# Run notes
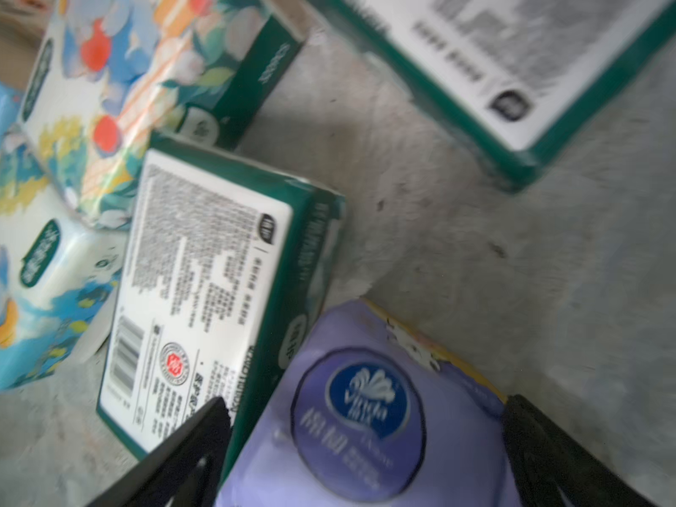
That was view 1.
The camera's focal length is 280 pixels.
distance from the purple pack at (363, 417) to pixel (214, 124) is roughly 6.1 inches
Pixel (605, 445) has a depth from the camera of 4.6 inches.
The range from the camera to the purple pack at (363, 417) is 3.6 inches.
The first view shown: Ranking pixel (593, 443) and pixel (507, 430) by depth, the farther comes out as pixel (593, 443).
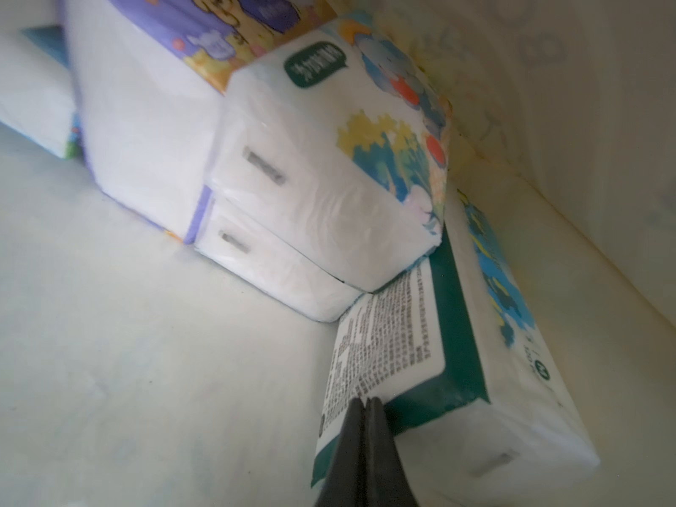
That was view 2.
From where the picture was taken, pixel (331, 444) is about 4.6 inches away.
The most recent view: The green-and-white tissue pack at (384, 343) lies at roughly 4.8 inches from the camera.
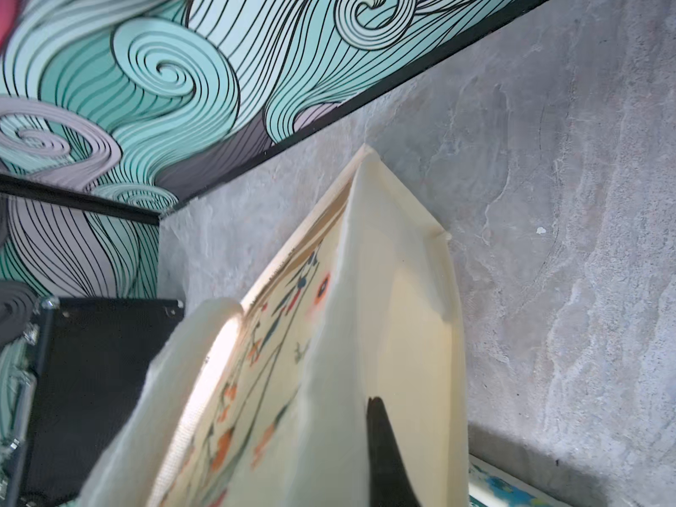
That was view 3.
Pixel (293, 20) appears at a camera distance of 14.8 inches.
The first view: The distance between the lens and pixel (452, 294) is 5.4 inches.
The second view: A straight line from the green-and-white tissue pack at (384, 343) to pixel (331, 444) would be 1.7 inches long.
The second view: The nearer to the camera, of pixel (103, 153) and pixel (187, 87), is pixel (187, 87).
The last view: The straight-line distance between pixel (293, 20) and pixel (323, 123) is 6.3 inches.
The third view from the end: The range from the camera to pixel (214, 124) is 6.3 inches.
